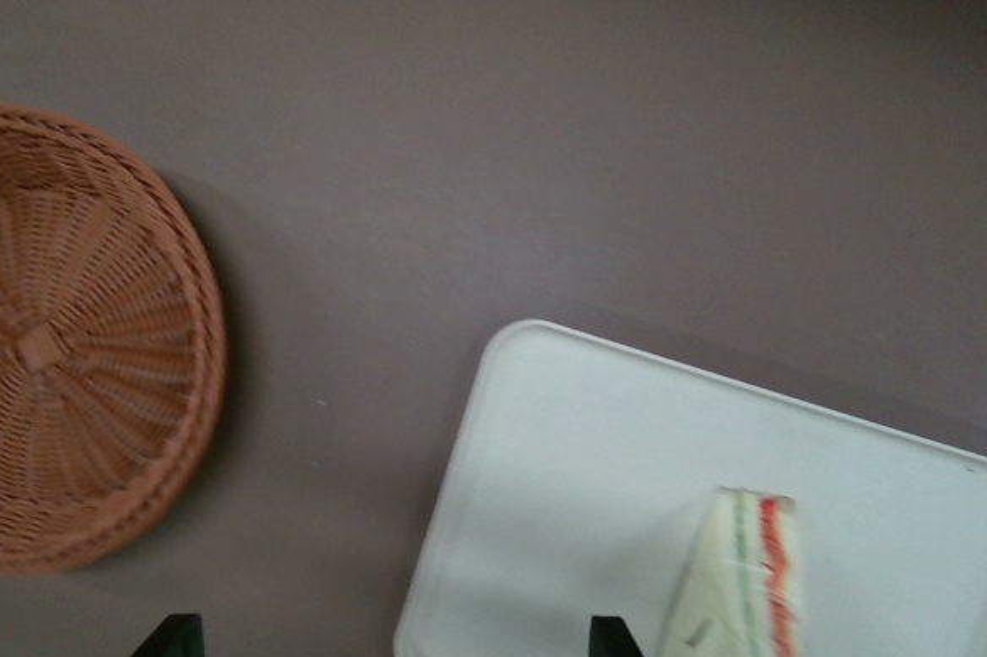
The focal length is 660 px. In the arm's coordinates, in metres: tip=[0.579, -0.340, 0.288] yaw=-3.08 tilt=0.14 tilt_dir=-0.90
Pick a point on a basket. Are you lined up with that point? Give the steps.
Basket: pixel (65, 325)
Spot straight below the gripper: (464, 469)
Error right in the picture ≈ -0.271 m
Error up in the picture ≈ 0.101 m
Picture right, in the arm's axes = (cos(yaw), sin(yaw)) = (cos(-3.08), sin(-3.08)) = (-0.998, -0.062)
Picture up, in the arm's axes = (-sin(yaw), cos(yaw)) = (0.062, -0.998)
Move = error right * picture right + error up * picture up = -0.271 * (-0.998, -0.062) + 0.101 * (0.062, -0.998) = (0.277, -0.084) m
Goal = tip + move = (0.579, -0.340) + (0.277, -0.084) = (0.856, -0.424) m
Length of the move = sqrt(0.277^2 + (-0.084)^2) = 0.289 m
Lined up (within 0.02 m)? 0.289 >= 0.02, so no
